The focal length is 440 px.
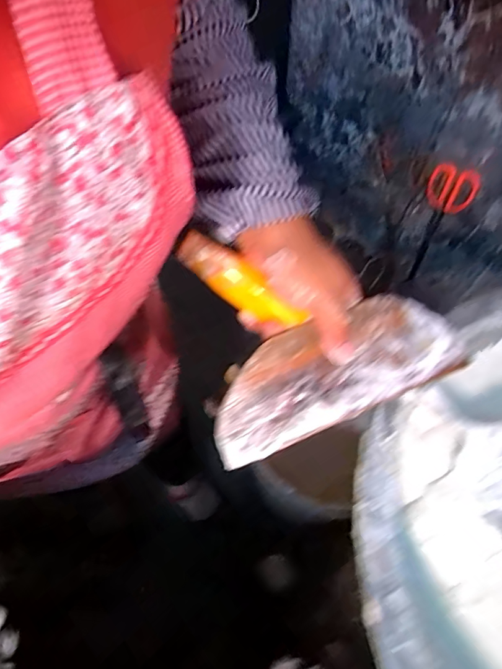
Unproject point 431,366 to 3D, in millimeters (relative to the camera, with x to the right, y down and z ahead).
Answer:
(129, 23, 312)

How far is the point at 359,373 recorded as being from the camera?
32.0cm

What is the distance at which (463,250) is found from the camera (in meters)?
1.149

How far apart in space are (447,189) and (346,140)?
1.032ft

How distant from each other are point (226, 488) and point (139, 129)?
1020mm

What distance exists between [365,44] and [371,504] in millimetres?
1084

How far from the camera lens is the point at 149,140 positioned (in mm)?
171

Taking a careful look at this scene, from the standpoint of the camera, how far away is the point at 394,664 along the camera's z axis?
25.8cm

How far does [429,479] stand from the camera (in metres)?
0.391

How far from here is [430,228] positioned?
1184 millimetres

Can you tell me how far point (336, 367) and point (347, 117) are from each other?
1.067 m

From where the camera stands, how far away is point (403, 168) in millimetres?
1131

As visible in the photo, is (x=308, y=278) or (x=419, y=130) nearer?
(x=308, y=278)

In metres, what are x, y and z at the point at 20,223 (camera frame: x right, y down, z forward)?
(-0.080, -0.038, 0.152)

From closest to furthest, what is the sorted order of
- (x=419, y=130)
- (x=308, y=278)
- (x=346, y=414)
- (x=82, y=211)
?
(x=82, y=211), (x=308, y=278), (x=346, y=414), (x=419, y=130)

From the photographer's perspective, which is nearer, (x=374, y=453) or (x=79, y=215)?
(x=79, y=215)

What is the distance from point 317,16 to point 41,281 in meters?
1.192

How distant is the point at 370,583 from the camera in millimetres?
283

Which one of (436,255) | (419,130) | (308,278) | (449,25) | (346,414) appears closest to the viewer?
(308,278)

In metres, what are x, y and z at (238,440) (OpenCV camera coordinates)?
(-0.009, 0.075, 0.308)

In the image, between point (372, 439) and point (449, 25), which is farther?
point (449, 25)

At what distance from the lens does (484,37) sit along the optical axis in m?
0.842

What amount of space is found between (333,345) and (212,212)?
12.3 centimetres
